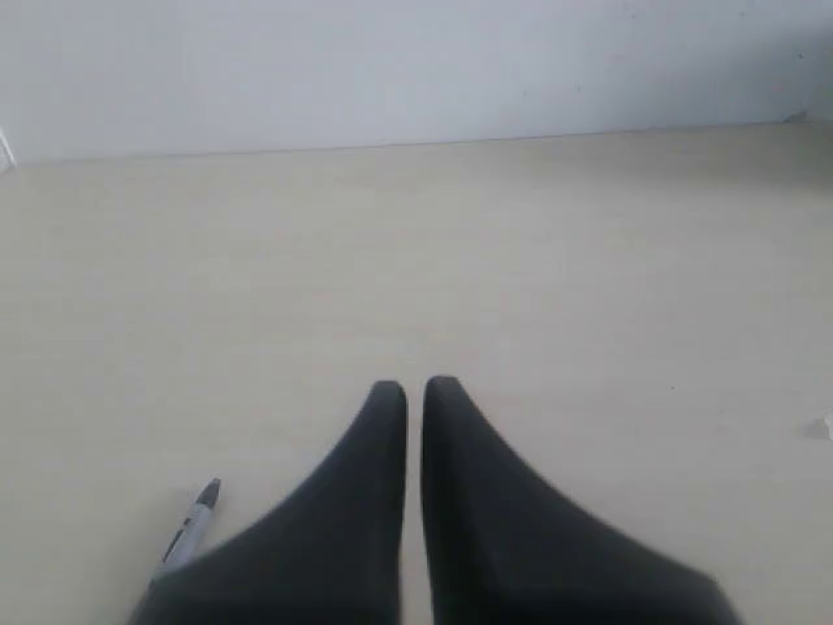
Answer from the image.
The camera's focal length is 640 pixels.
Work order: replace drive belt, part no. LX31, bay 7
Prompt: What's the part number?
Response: LX31

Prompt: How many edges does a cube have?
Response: A cube has 12 edges.

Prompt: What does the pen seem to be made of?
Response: It looks like it's made of plastic, though metal is possible.

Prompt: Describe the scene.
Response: A mostly bare, pale beige surface fills the view, with a whitish wall-like area behind it. Two dark gripper fingers reach in from the bottom, and a slim grey pen-like object lies to their left. A small pale item is partly visible at the right edge.

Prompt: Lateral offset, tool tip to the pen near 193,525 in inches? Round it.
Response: 4 to the left

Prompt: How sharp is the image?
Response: The image is somewhat soft and hazy, with the gripper fingers looking blurred.

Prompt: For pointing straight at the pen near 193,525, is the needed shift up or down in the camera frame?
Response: down

